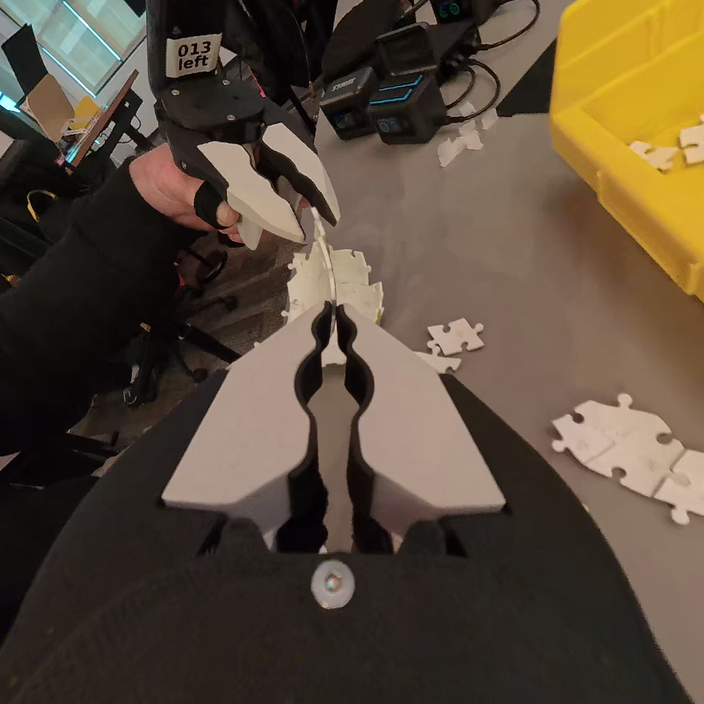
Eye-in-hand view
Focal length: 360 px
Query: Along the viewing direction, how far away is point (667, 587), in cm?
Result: Its depth is about 16.0 cm.
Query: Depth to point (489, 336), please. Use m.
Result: It's roughly 0.248 m from the lens.
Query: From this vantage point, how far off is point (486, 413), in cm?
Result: Approximately 8.6 cm.
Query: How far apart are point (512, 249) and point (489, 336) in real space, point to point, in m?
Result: Just about 0.073 m.
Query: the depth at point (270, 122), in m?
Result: 0.253 m from the camera.
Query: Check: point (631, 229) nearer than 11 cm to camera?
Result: No
